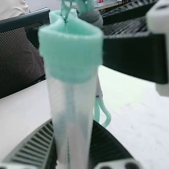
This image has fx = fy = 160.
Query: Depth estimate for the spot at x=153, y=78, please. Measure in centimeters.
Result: It's roughly 7.3 cm from the lens.
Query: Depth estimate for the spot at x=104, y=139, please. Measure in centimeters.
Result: It's roughly 13.5 cm from the lens.
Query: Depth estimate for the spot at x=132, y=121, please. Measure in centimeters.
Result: It's roughly 25.8 cm from the lens.
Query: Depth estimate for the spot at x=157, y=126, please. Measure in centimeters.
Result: It's roughly 24.8 cm from the lens.
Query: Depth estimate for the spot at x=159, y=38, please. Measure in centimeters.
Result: It's roughly 6.3 cm from the lens.
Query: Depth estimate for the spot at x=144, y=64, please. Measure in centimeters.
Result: It's roughly 7.3 cm from the lens.
